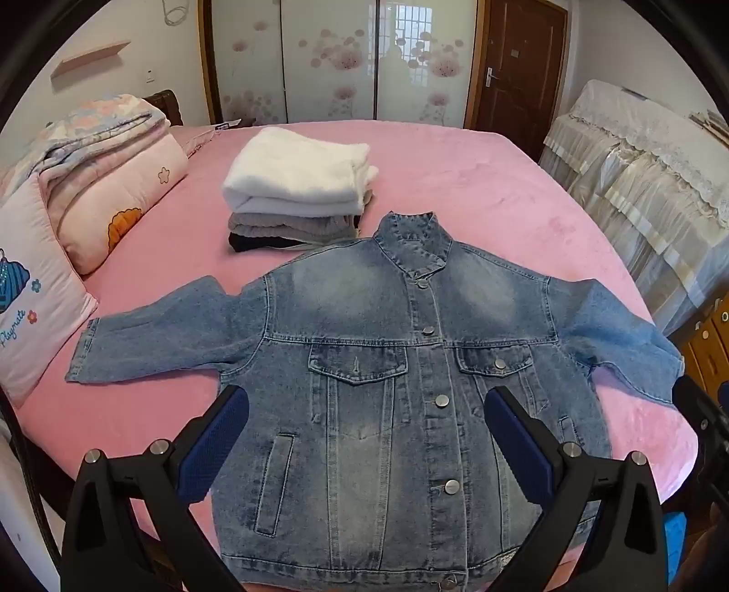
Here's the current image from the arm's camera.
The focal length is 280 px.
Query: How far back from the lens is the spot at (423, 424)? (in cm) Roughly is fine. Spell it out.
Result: thirty centimetres
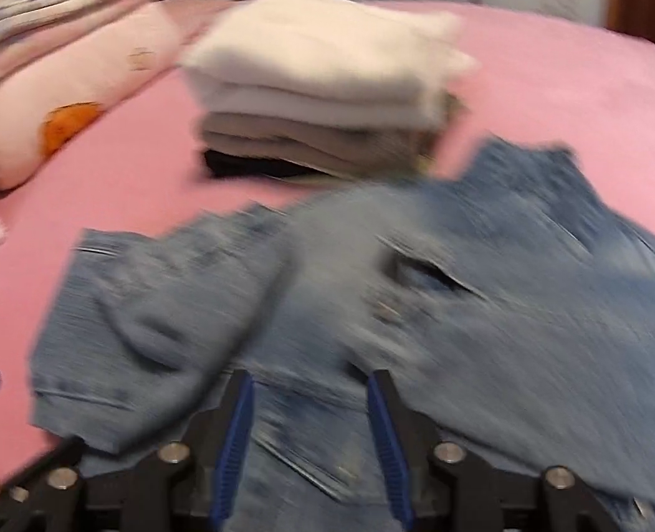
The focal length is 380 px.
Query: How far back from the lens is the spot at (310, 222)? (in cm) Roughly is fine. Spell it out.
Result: thirty-three centimetres
